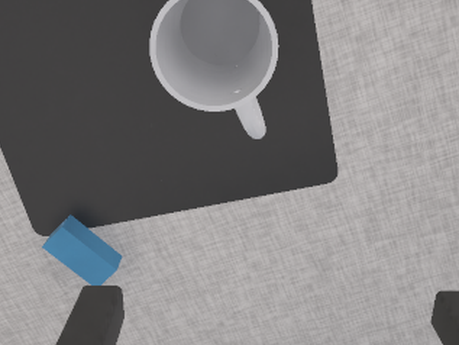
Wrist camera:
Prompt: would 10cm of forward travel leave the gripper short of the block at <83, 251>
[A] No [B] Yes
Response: [B] Yes

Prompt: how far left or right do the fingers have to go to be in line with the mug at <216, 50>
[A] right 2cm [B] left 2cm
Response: [B] left 2cm

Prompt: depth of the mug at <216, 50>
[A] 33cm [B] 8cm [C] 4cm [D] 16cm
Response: [A] 33cm

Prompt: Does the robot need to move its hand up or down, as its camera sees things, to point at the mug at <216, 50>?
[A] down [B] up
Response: [B] up

